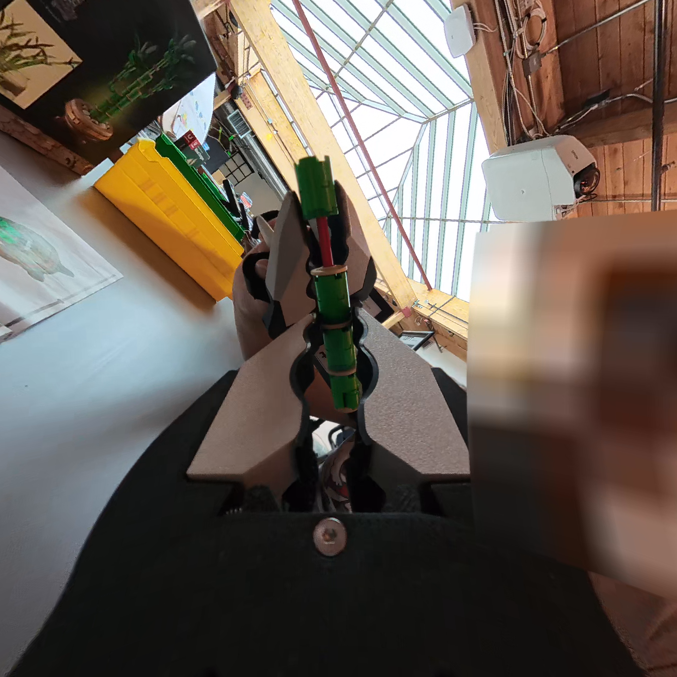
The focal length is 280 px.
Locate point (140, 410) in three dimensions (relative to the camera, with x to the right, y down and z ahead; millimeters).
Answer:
(-158, 57, 227)

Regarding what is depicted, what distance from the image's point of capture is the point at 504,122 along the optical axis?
2199 millimetres

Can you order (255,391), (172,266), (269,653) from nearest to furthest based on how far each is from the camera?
(269,653) < (255,391) < (172,266)

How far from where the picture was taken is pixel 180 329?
0.380 m

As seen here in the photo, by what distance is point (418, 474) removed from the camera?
6.4 cm

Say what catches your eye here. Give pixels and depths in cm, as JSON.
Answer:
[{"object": "red axle", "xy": [325, 244], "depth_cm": 12.7}, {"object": "yellow bin", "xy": [164, 205], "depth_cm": 48.1}]

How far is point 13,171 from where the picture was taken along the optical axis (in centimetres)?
28.9

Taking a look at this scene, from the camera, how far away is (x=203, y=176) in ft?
4.850

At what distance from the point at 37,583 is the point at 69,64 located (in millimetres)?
477

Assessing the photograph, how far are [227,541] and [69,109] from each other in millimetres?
527

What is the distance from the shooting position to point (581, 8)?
1.893 metres

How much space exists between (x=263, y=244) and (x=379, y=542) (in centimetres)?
20.3

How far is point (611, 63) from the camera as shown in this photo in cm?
193.3

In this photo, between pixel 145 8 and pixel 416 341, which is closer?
pixel 145 8

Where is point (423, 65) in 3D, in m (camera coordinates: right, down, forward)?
(1.464, -4.715, 4.904)

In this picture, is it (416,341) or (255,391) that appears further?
(416,341)

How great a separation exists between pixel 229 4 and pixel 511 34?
506.4 centimetres

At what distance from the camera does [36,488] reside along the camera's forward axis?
13.8 cm
